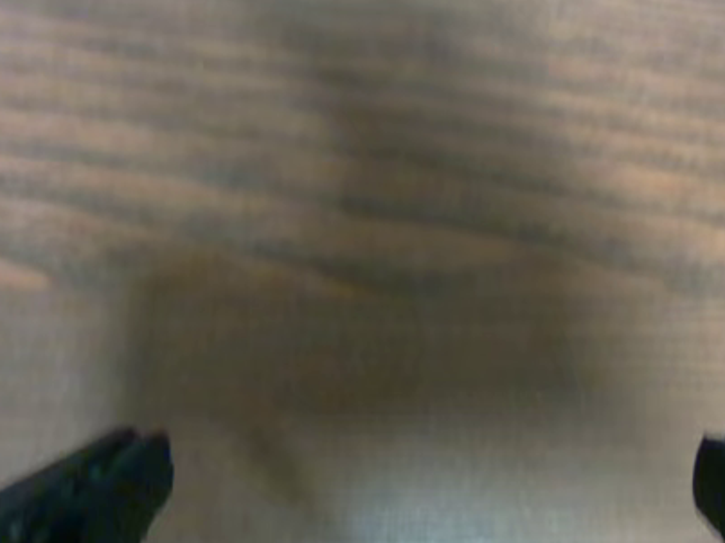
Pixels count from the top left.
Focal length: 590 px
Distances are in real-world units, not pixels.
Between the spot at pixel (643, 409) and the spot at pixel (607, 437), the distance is 1.3 centimetres.
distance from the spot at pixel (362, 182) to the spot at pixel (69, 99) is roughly 8.0 centimetres
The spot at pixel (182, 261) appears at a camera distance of 15.5 centimetres.
